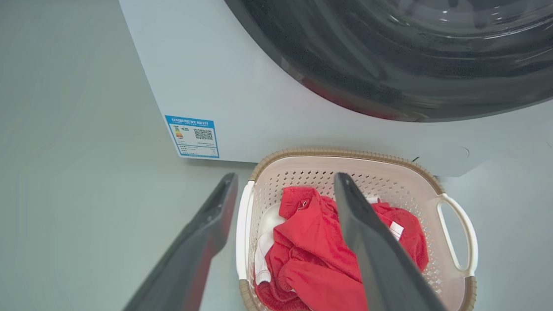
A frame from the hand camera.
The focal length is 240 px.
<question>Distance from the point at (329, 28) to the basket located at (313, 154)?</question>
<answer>16.3 cm</answer>
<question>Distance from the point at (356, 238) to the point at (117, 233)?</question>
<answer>44.2 cm</answer>
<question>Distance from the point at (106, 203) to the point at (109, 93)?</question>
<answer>28.1 cm</answer>
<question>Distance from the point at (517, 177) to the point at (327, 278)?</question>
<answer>69.7 cm</answer>
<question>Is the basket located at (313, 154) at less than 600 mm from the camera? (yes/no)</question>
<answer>yes</answer>
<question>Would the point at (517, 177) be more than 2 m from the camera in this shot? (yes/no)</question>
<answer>no</answer>
